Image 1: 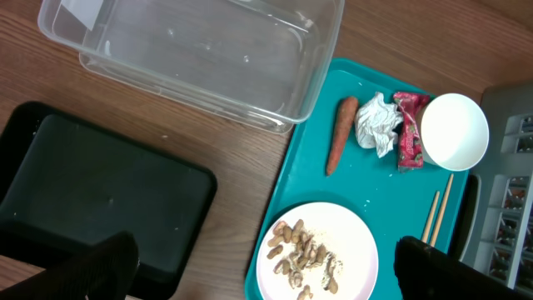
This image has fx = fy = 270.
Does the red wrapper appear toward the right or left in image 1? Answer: right
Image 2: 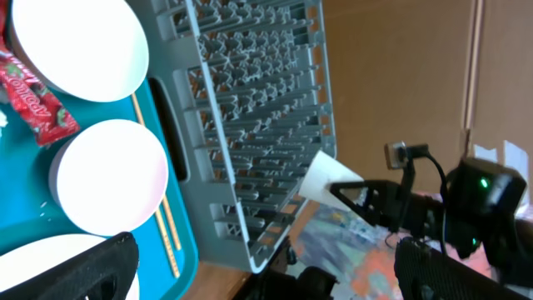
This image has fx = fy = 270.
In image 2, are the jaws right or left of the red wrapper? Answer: right
